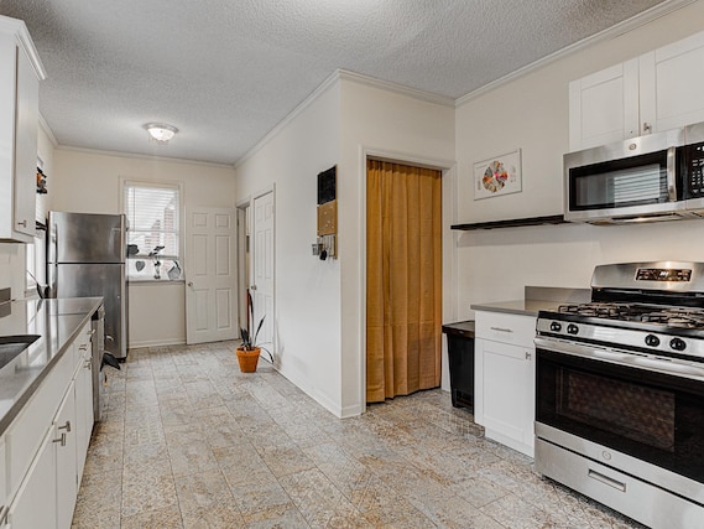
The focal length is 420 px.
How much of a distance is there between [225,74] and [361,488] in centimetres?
308

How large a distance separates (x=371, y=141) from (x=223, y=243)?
3.58m

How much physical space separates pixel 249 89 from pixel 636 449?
361cm

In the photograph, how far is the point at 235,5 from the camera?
244 cm

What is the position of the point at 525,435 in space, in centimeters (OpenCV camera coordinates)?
(105, 103, 256)

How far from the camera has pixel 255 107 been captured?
4042 mm

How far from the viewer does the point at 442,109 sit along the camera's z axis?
150 inches

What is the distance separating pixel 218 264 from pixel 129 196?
4.86 feet

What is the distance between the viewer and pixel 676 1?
2356 mm

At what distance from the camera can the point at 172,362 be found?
500 cm

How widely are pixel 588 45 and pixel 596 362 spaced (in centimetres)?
211

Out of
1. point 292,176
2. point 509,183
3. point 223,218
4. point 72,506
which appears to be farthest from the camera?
point 223,218

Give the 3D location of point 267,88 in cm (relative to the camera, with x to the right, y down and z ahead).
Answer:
(-71, -149, 361)

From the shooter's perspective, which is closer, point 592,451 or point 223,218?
point 592,451

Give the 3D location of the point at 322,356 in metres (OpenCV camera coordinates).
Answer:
(-0.25, 0.77, 3.59)

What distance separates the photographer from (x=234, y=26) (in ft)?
8.73

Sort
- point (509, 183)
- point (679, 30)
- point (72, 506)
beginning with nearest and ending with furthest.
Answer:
point (72, 506), point (679, 30), point (509, 183)

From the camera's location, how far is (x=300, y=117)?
13.3 feet

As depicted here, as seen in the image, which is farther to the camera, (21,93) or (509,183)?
(509,183)

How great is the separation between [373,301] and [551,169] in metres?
1.69

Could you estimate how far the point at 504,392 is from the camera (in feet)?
8.81

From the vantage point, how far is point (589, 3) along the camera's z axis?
2416 mm
